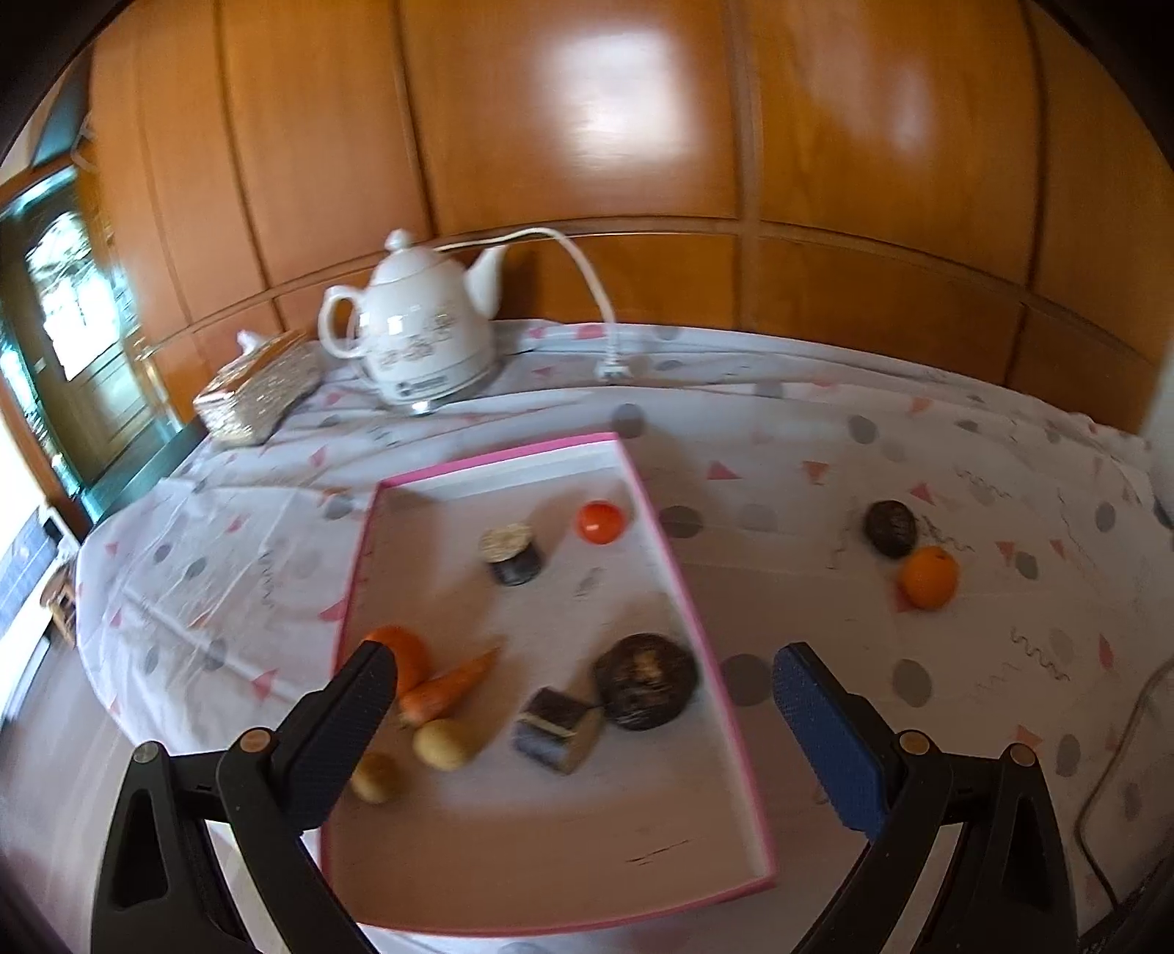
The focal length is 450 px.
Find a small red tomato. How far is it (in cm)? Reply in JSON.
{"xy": [601, 521], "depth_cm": 27.8}
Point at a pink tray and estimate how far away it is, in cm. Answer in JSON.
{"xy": [503, 846], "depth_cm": 15.9}
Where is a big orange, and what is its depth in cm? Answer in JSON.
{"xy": [931, 571], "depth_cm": 21.6}
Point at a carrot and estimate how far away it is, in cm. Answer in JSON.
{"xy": [425, 704], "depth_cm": 19.7}
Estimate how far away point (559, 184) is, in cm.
41.1
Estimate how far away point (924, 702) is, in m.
0.181
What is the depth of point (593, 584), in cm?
26.6
